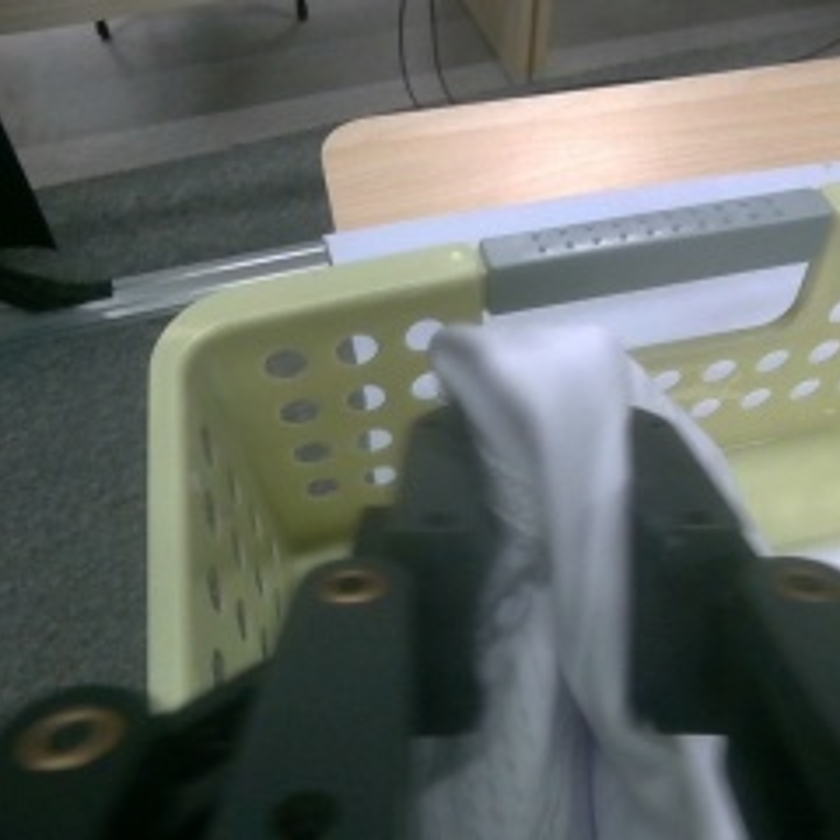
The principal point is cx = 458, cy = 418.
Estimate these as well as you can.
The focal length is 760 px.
Camera-frame coordinates of the grey handle strip (x right, y down, z forward), in cm? Answer: (2.3, -3.2, 15.8)
